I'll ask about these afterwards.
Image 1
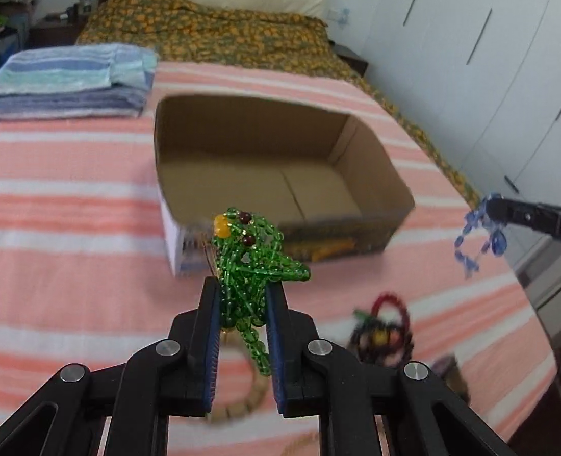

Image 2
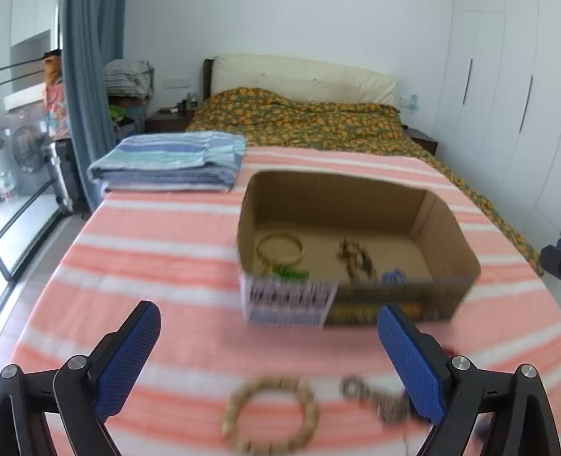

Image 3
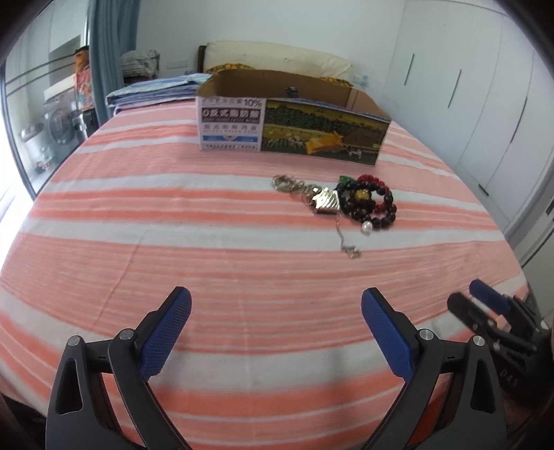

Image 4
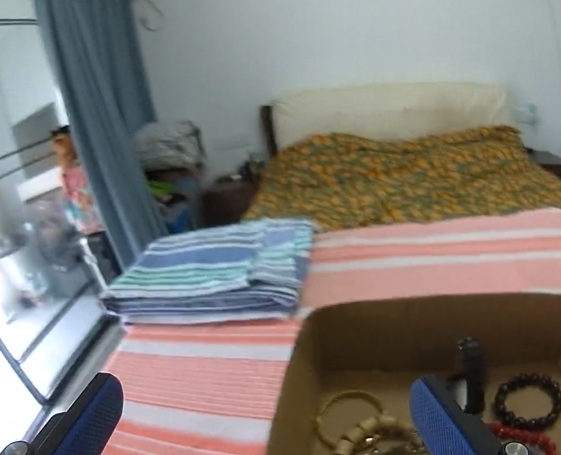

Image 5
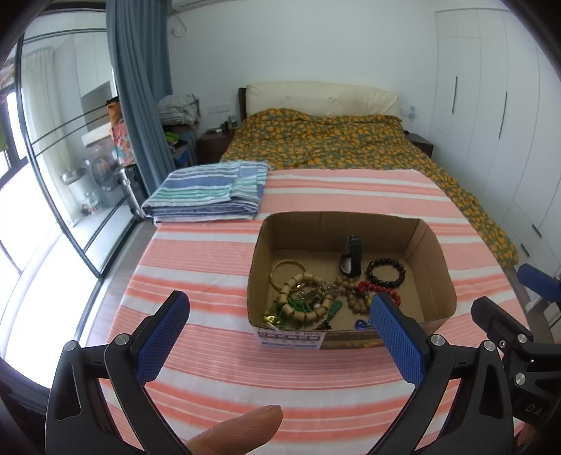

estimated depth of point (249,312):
9.6 in.
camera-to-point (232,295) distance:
13.8 in.
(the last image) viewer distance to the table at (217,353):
10.8 in.
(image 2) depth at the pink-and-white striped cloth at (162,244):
15.0 in.
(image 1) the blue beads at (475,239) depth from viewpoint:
20.7 in.
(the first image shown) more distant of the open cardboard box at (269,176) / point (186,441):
The open cardboard box at (269,176).
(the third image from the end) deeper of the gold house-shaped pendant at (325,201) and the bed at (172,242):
The gold house-shaped pendant.
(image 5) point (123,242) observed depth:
62.1 in.
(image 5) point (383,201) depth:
21.3 in.
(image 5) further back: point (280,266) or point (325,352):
Point (280,266).
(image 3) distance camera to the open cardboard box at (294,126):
10.2 in.
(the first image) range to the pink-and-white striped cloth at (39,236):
10.4 in.
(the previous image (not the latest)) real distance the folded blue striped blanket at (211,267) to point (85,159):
52.2 in.
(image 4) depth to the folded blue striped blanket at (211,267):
20.7 in.
